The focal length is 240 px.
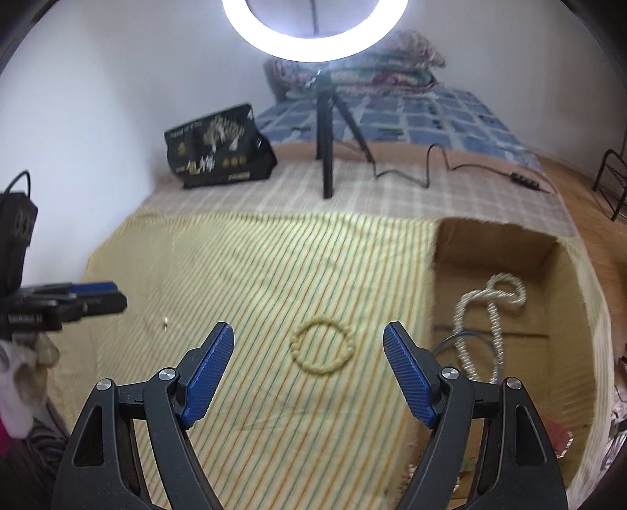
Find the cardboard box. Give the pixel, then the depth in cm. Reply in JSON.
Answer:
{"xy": [495, 244], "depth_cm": 19.7}

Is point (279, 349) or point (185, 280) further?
point (185, 280)

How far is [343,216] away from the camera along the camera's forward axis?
0.313 meters

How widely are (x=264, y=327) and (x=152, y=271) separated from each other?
0.756 feet

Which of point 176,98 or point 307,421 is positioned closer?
point 307,421

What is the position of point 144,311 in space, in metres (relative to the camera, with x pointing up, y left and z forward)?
(-0.071, 0.234, 0.281)

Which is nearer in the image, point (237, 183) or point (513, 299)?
point (513, 299)

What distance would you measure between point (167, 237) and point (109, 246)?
197 millimetres

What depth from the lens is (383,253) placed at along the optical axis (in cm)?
26.8

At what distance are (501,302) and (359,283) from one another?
0.515 feet

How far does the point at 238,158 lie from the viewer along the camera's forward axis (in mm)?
412

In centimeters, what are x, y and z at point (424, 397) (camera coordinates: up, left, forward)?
(-4.6, -3.9, 6.5)

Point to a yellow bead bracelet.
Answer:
(322, 346)

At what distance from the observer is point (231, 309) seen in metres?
0.260

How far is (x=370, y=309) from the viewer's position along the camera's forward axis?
229 mm

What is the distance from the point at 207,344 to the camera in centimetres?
9.2

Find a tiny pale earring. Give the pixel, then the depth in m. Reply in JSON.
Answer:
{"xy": [165, 323], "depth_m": 0.263}

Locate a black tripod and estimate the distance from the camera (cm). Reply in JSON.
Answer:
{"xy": [325, 130], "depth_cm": 32.5}

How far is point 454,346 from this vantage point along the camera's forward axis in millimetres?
180

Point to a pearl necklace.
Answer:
(494,321)

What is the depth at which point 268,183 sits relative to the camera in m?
0.427

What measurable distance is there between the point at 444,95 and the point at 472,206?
37.69 inches

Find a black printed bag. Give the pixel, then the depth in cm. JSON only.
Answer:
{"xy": [220, 147], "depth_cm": 41.0}
